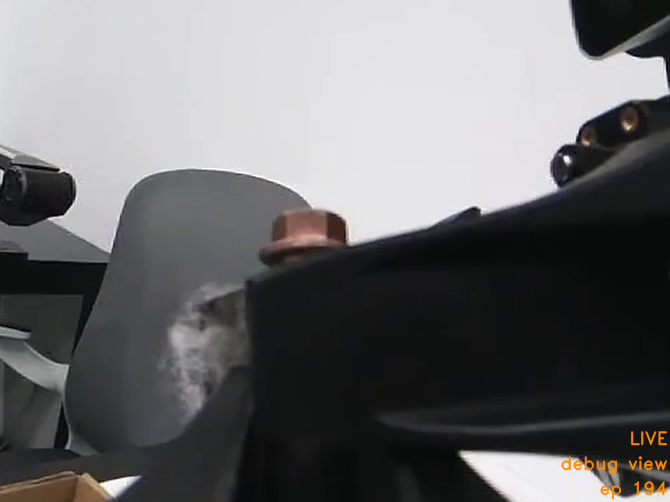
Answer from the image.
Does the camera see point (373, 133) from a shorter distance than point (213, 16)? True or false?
True.

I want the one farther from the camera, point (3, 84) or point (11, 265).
Looks like point (3, 84).

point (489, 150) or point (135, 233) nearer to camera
Looks like point (489, 150).

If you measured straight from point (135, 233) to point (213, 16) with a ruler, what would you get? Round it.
Looks like 40 cm.

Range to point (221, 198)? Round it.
Its depth is about 107 cm.

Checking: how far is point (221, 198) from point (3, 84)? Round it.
About 106 cm apart.

